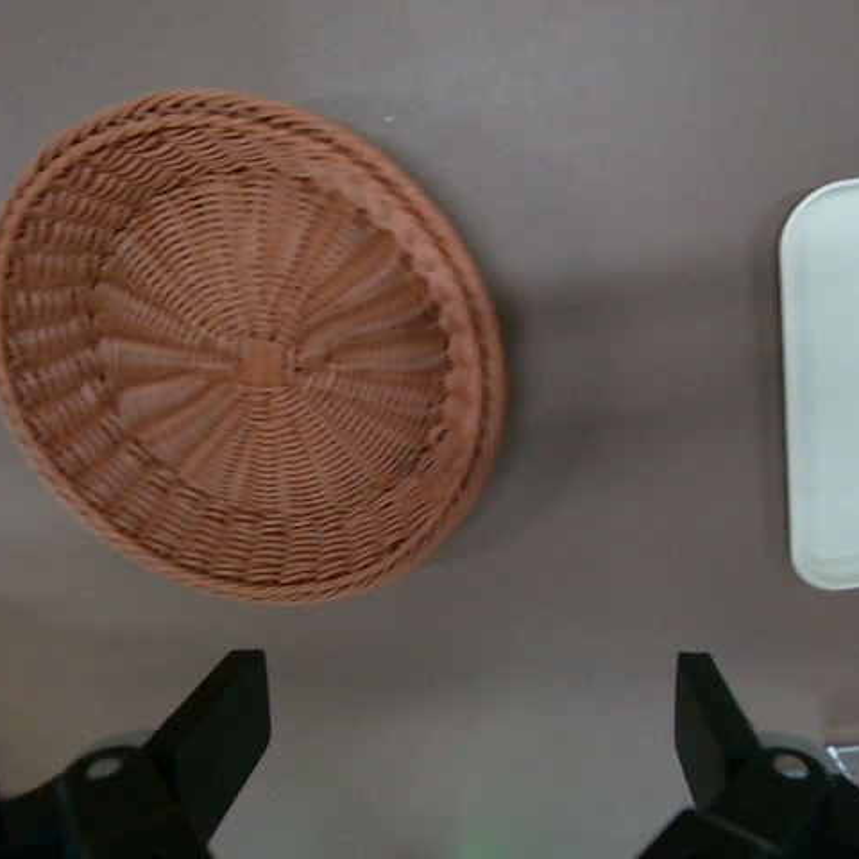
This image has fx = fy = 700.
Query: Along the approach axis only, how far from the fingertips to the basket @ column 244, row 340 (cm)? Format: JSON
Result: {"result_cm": 27.4}
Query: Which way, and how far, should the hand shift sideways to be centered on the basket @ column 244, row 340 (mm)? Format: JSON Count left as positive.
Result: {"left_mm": 160}
